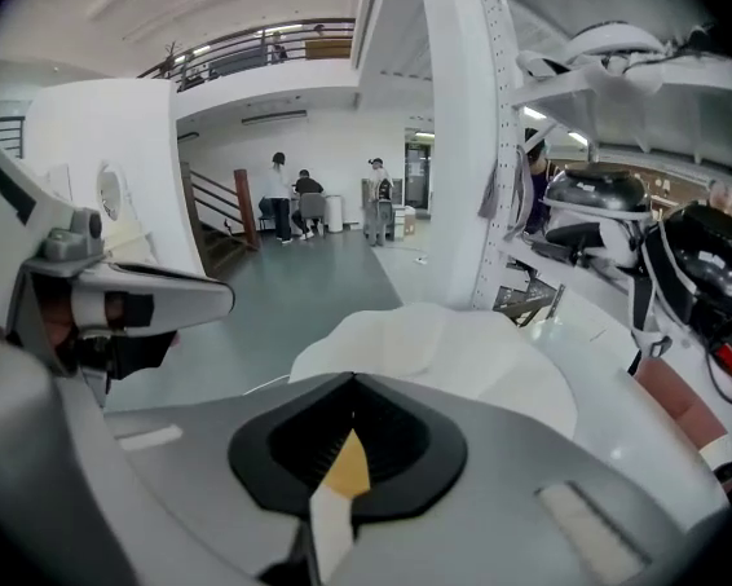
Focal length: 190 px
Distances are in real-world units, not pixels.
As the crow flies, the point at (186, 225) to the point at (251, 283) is 0.83 metres.
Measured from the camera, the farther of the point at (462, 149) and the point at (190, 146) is the point at (190, 146).
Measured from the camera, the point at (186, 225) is 1.24 metres away.
